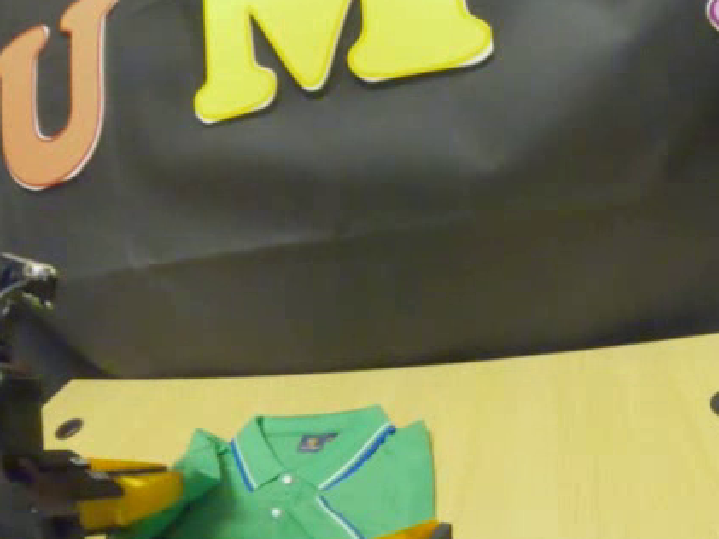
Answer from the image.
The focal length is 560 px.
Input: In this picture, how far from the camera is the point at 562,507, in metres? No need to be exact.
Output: The depth is 0.35 m.
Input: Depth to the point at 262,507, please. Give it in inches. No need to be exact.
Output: It's 18 in away.
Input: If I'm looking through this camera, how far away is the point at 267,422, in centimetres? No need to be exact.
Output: Somewhere near 59 cm.
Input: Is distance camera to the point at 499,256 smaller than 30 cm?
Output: no
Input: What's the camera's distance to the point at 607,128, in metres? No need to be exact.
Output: Approximately 0.47 m.
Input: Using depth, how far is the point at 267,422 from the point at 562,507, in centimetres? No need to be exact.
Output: Approximately 35 cm.
